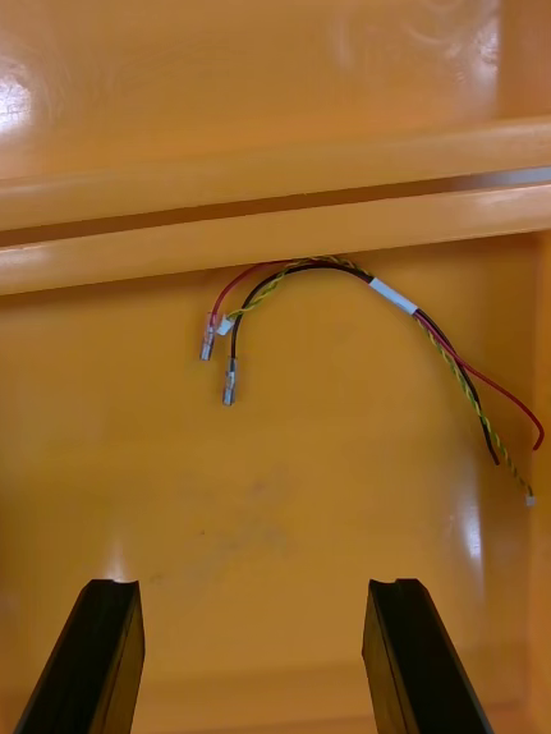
Which would the camera see as farther away: the spot at column 442, row 475 or the spot at column 440, row 171? Use a full sentence.
=> Of the spot at column 442, row 475 and the spot at column 440, row 171, the one with the larger depth is the spot at column 442, row 475.
Which would the camera see as farther away: the spot at column 281, row 137 or the spot at column 313, row 404? Use a full sentence.
=> Of the spot at column 281, row 137 and the spot at column 313, row 404, the one with the larger depth is the spot at column 313, row 404.
Which would the camera see as farther away: the spot at column 495, row 491 or the spot at column 396, row 14? Use a full sentence.
=> Of the spot at column 495, row 491 and the spot at column 396, row 14, the one with the larger depth is the spot at column 495, row 491.
How far is the spot at column 336, row 597 from me, looking through this camera (inches)? Use a full sentence.
=> From the lens, the spot at column 336, row 597 is about 10.8 inches away.
